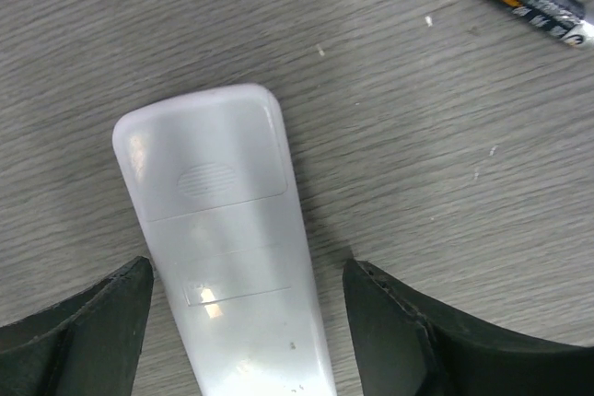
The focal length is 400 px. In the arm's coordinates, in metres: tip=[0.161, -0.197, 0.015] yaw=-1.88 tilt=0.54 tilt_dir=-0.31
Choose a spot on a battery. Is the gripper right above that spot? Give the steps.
Battery: pixel (561, 17)
Going straight down, the gripper lands at: (253, 270)
Gap right in the picture ≈ 0.093 m
Gap up in the picture ≈ 0.085 m
Picture right, in the arm's axes = (cos(yaw), sin(yaw)) = (cos(-1.88), sin(-1.88)) = (-0.304, -0.953)
Picture up, in the arm's axes = (-sin(yaw), cos(yaw)) = (0.953, -0.304)
Move = gap right * picture right + gap up * picture up = 0.093 * (-0.304, -0.953) + 0.085 * (0.953, -0.304) = (0.053, -0.114) m
Target = tip + move = (0.161, -0.197) + (0.053, -0.114) = (0.214, -0.311) m
Distance to move = sqrt(0.053^2 + (-0.114)^2) = 0.126 m
Lined up (within 0.02 m)? 0.126 >= 0.02, so no
